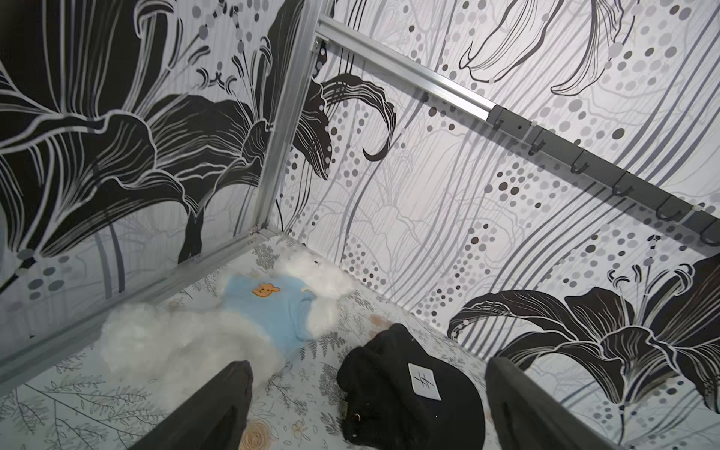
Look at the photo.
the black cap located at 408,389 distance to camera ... 330 mm
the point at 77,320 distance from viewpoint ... 339 mm
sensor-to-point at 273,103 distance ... 507 mm
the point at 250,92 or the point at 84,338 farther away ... the point at 250,92
